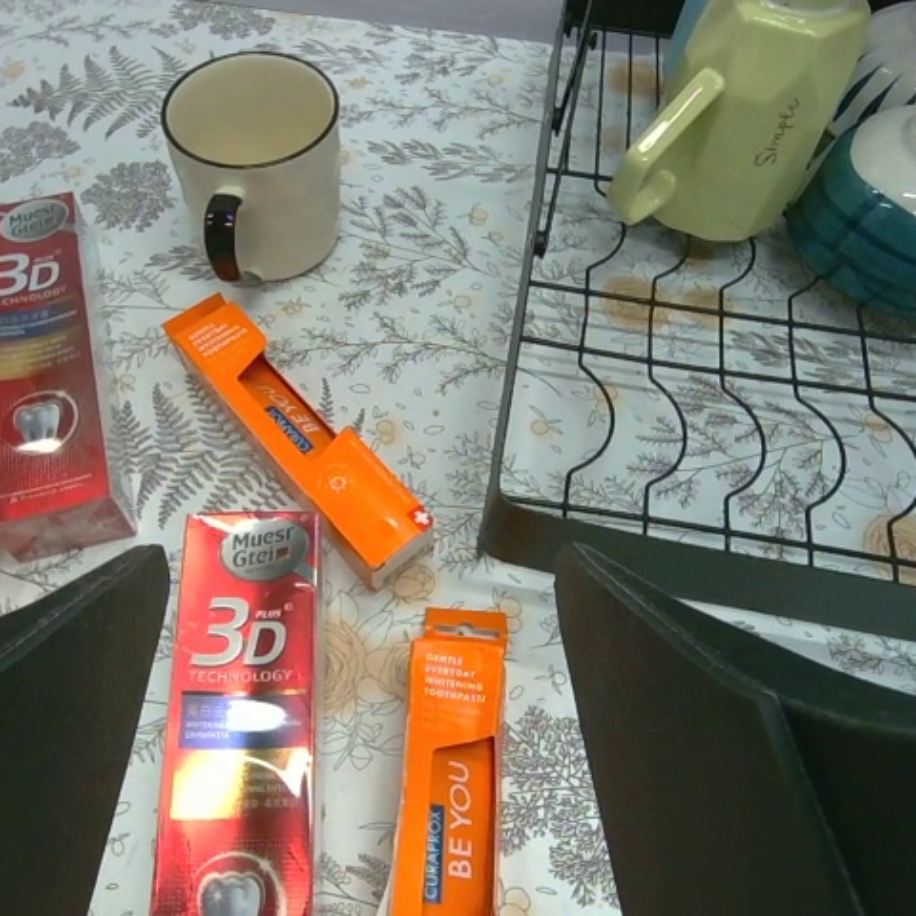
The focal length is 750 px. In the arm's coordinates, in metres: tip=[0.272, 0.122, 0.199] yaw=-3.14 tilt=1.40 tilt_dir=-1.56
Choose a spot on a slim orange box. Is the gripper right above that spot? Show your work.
Slim orange box: pixel (443, 873)
Spot straight below the gripper: (370, 737)
Offset right in the picture ≈ 0.027 m
Offset up in the picture ≈ -0.051 m
Picture right, in the arm's axes = (cos(yaw), sin(yaw)) = (cos(-3.14), sin(-3.14)) = (-1.000, -0.002)
Picture up, in the arm's axes = (-sin(yaw), cos(yaw)) = (0.002, -1.000)
Move = offset right · picture right + offset up · picture up = 0.027 · (-1.000, -0.002) + (-0.051) · (0.002, -1.000) = (-0.027, 0.051) m
Goal = tip + move = (0.272, 0.122) + (-0.027, 0.051) = (0.245, 0.173) m
Distance to move = √((-0.027)² + 0.051²) = 0.058 m
Lined up (within 0.02 m)? 0.058 ≥ 0.02, so no
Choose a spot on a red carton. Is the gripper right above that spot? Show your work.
Red carton: pixel (56, 497)
Spot straight below the gripper: (370, 737)
Offset right in the picture ≈ -0.135 m
Offset up in the picture ≈ 0.089 m
Picture right, in the arm's axes = (cos(yaw), sin(yaw)) = (cos(-3.14), sin(-3.14)) = (-1.000, -0.002)
Picture up, in the arm's axes = (-sin(yaw), cos(yaw)) = (0.002, -1.000)
Move = offset right · picture right + offset up · picture up = -0.135 · (-1.000, -0.002) + 0.089 · (0.002, -1.000) = (0.135, -0.089) m
Goal = tip + move = (0.272, 0.122) + (0.135, -0.089) = (0.407, 0.033) m
Distance to move = √(0.135² + (-0.089)²) = 0.162 m
Lined up (within 0.02 m)? 0.162 ≥ 0.02, so no
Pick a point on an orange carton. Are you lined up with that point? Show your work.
Orange carton: pixel (333, 472)
Spot straight below the gripper: (370, 737)
Offset right in the picture ≈ -0.017 m
Offset up in the picture ≈ 0.105 m
Picture right, in the arm's axes = (cos(yaw), sin(yaw)) = (cos(-3.14), sin(-3.14)) = (-1.000, -0.002)
Picture up, in the arm's axes = (-sin(yaw), cos(yaw)) = (0.002, -1.000)
Move = offset right · picture right + offset up · picture up = -0.017 · (-1.000, -0.002) + 0.105 · (0.002, -1.000) = (0.017, -0.105) m
Goal = tip + move = (0.272, 0.122) + (0.017, -0.105) = (0.289, 0.017) m
Distance to move = √(0.017² + (-0.105)²) = 0.106 m
Lined up (within 0.02 m)? 0.106 ≥ 0.02, so no
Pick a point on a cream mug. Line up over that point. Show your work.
Cream mug: pixel (247, 119)
Spot straight below the gripper: (370, 737)
Offset right in the picture ≈ -0.067 m
Offset up in the picture ≈ 0.302 m
Picture right, in the arm's axes = (cos(yaw), sin(yaw)) = (cos(-3.14), sin(-3.14)) = (-1.000, -0.002)
Picture up, in the arm's axes = (-sin(yaw), cos(yaw)) = (0.002, -1.000)
Move = offset right · picture right + offset up · picture up = -0.067 · (-1.000, -0.002) + 0.302 · (0.002, -1.000) = (0.068, -0.302) m
Goal = tip + move = (0.272, 0.122) + (0.068, -0.302) = (0.340, -0.180) m
Distance to move = √(0.068² + (-0.302)²) = 0.310 m
Lined up to begin with (within 0.02 m)? 0.310 ≥ 0.02, so no
